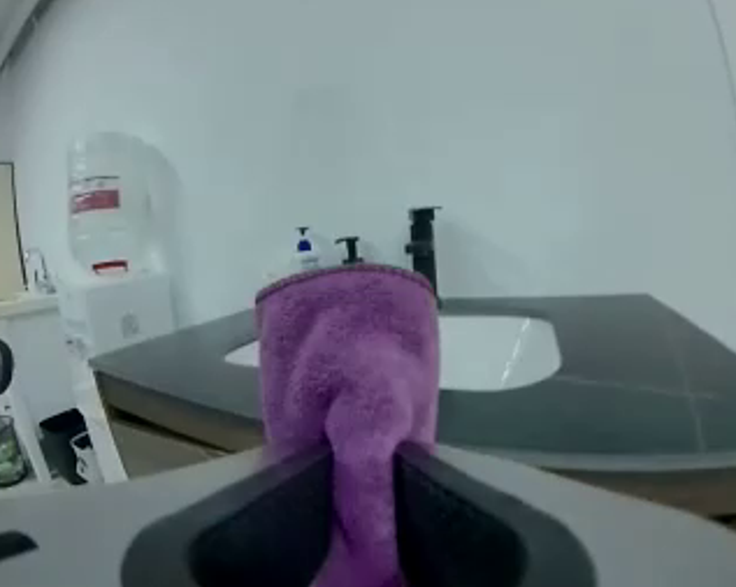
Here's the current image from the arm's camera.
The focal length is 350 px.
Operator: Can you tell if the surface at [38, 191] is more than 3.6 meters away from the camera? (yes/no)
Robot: No
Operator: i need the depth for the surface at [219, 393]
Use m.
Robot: 0.373 meters
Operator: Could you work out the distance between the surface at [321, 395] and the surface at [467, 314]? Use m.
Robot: 0.554 meters
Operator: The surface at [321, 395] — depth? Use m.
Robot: 0.104 meters
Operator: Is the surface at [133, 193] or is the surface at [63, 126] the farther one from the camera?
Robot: The surface at [63, 126]
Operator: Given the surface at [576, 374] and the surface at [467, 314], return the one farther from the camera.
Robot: The surface at [467, 314]
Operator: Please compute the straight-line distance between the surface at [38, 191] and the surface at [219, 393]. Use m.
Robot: 2.361 meters
